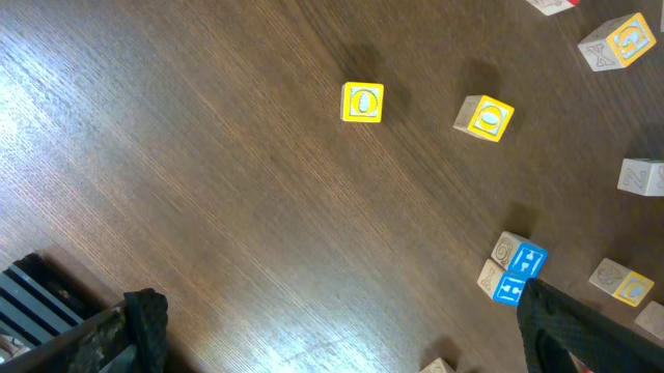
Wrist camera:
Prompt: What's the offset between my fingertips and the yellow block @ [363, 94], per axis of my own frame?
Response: 0.03 meters to the right; 0.02 meters up; 0.20 meters forward

